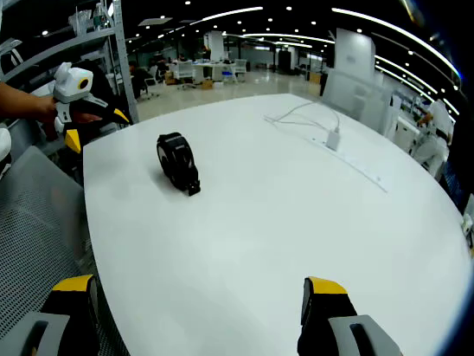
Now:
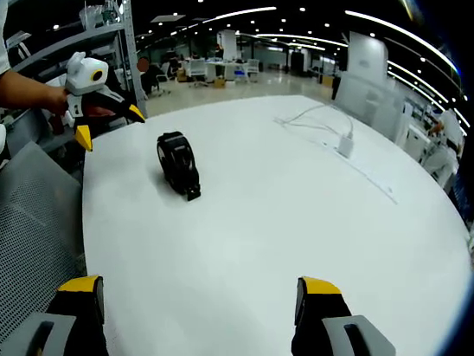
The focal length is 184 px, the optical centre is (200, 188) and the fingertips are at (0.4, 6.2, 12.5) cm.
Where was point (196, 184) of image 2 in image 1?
[196, 180]
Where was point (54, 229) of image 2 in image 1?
[60, 231]
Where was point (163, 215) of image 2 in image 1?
[163, 213]
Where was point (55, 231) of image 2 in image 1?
[60, 232]
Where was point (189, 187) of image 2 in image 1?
[190, 183]
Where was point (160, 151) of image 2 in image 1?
[160, 151]
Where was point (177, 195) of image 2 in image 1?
[178, 191]
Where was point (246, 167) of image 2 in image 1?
[241, 164]
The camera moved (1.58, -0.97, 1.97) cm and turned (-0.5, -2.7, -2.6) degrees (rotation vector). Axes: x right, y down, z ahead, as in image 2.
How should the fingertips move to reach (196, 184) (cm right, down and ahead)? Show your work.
In image 1: (196, 180)
Lens distortion: small
Corrected for the turn = (196, 180) rotated by (0.5, 2.7, 2.6) degrees = (205, 178)
Disparity in x = 205 - 196 = 9 px, too small to triangulate
Estimated depth ≈ 29.3 cm
Right of the camera = (x - centre x) × depth / focal length = (196 - 200) × 29.3 / 184 = -0.6 cm
Down from the camera = (y - centre y) × depth / focal length = (184 - 188) × 29.3 / 184 = -0.6 cm
Offset = (right, down, depth) - fingertips = (-0.6, -0.6, 29.3) - (0.4, 6.2, 12.5) = (-1.0, -6.8, 16.8) cm
Is that point where the fingertips would close? no
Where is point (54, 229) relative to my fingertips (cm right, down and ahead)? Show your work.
In image 1: (60, 231)
Lens distortion: too large to triangulate
Estimated depth ≈ 22.6 cm
Right of the camera ≈ -23.9 cm
Down from the camera ≈ 6.8 cm
Offset = (right, down, depth) - fingertips = (-23.9, 6.8, 22.6) - (0.4, 6.2, 12.5) = (-24.3, 0.6, 10.1) cm
Is that point where the fingertips would close? no
